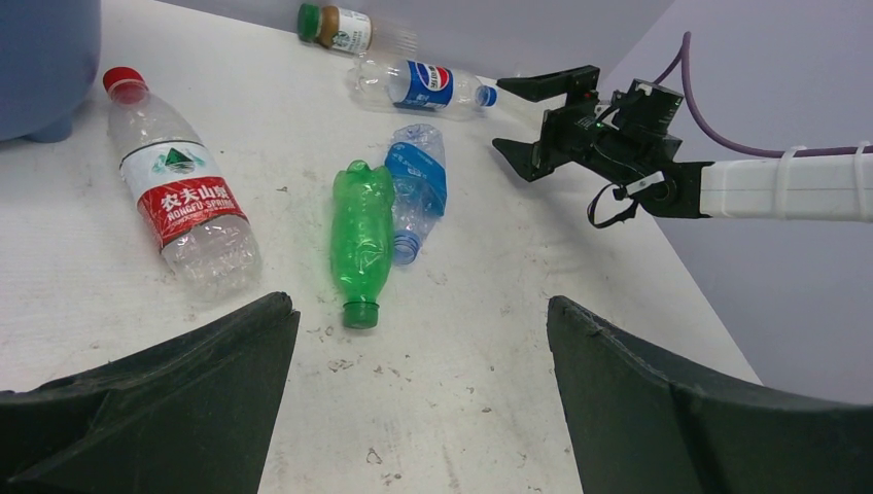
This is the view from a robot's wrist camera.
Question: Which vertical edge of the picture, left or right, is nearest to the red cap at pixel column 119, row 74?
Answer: Left

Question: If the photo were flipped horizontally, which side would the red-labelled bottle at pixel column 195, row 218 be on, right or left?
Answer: Right

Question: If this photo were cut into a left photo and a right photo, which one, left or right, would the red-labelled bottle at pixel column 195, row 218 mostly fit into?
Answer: Left

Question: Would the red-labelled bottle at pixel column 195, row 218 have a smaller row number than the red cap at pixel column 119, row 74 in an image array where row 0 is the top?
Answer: No

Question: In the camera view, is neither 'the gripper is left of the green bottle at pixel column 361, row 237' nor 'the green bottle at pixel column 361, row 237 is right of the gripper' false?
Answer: No

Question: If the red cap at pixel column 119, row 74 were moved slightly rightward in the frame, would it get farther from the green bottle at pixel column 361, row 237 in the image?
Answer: No

